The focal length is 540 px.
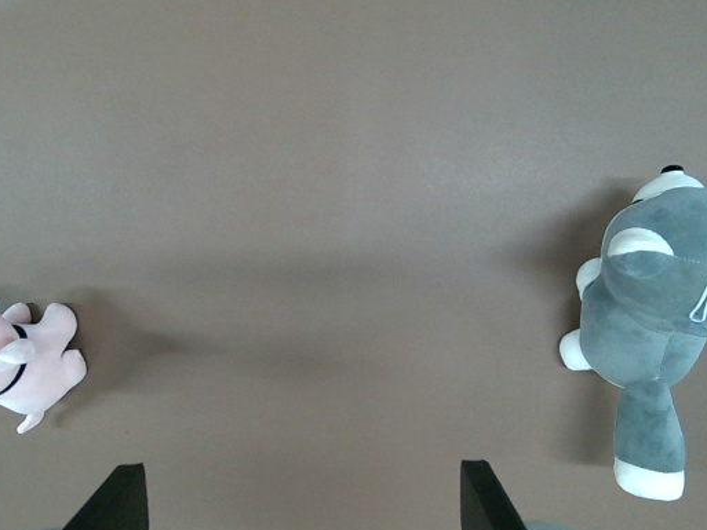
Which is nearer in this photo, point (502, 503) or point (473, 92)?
point (502, 503)

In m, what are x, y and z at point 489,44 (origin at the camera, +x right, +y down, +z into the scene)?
(0.132, -0.215, 0.525)

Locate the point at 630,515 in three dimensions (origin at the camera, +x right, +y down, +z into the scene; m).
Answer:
(0.287, 0.260, 0.548)

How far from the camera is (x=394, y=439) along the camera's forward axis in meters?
0.569

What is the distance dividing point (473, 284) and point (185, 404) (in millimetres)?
344

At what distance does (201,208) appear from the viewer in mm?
571

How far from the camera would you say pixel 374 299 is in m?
0.559

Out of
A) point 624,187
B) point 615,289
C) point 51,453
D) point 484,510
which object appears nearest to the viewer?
point 484,510

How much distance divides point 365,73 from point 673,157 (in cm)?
30.7

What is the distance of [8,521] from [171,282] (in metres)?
0.374

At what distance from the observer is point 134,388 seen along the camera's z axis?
0.598 meters

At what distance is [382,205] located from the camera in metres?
0.550

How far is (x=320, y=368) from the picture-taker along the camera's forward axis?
0.572 m

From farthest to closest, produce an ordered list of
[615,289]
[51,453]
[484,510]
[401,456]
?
[51,453]
[401,456]
[615,289]
[484,510]

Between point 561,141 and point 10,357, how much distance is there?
0.548m

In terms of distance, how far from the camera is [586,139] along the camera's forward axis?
20.59 inches

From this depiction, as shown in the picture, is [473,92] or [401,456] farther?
[401,456]

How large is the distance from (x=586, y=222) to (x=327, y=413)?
0.331 metres

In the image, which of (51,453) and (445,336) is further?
(51,453)

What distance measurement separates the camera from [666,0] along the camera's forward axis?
50.5 centimetres

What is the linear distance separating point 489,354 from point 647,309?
17.3cm

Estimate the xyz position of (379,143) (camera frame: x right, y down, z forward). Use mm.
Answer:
(26, -123, 545)

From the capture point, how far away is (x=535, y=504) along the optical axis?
1.832ft
